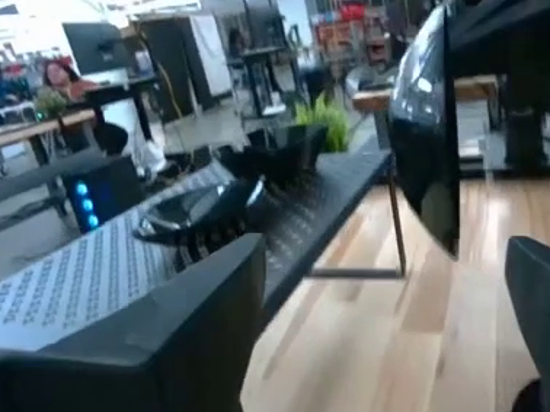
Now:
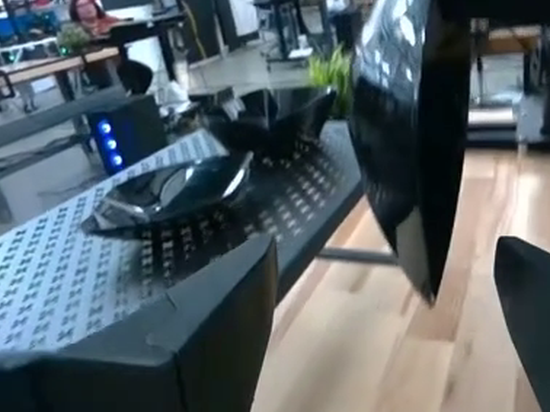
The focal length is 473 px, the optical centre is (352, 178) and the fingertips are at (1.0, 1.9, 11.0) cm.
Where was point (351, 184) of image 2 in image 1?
[344, 201]
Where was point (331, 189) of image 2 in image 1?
[325, 210]
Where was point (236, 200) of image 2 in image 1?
[248, 219]
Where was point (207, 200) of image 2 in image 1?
[235, 208]
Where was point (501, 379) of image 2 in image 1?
[483, 355]
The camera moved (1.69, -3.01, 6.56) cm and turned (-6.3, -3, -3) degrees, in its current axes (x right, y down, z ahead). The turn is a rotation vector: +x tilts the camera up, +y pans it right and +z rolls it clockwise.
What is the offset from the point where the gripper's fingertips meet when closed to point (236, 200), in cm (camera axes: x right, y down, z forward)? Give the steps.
Same point in image 1: (248, 219)
Lens distortion: small
Without the rotation = (248, 219) rotated by (6.3, 3, 3) degrees = (273, 162)
Parallax in y = 162 - 200 = -38 px
Pixels from centre = 162 - 178 = -16 px
Depth = (focal length · move down - pixels from centre · move ahead) / parallax = (473 · (-3.01) - (-16) · 6.56) / (-38) = (-1423.73 - (-104.96)) / (-38) = -1318.77 / (-38) = 34.7 cm
Right of the camera = (x - centre x) · depth / focal length = (236 - 352) · 34.7 / 473 = -8.5 cm
Down from the camera = (y - centre y) · depth / focal length = (200 - 178) · 34.7 / 473 = 1.6 cm
Offset = (right, down, depth) - fingertips = (-8.5, 1.6, 34.7) - (1.0, 1.9, 11.0) = (-9.5, -0.3, 23.7) cm
Between the fingers? no
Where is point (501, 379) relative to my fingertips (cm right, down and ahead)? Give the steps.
Same point in image 1: (483, 355)
Lens distortion: small
Without the rotation = (483, 355) rotated by (6.3, 3, 3) degrees = (497, 307)
Parallax in y = 307 - 379 = -72 px
Pixels from centre = 307 - 178 = 129 px
Depth = (focal length · move down - pixels from centre · move ahead) / parallax = (473 · (-3.01) - 129 · 6.56) / (-72) = (-1423.73 - 846.24) / (-72) = -2269.97 / (-72) = 31.5 cm
Right of the camera = (x - centre x) · depth / focal length = (501 - 352) · 31.5 / 473 = 9.9 cm
Down from the camera = (y - centre y) · depth / focal length = (379 - 178) · 31.5 / 473 = 13.4 cm
Offset = (right, down, depth) - fingertips = (9.9, 13.4, 31.5) - (1.0, 1.9, 11.0) = (8.9, 11.5, 20.5) cm
Between the fingers? no
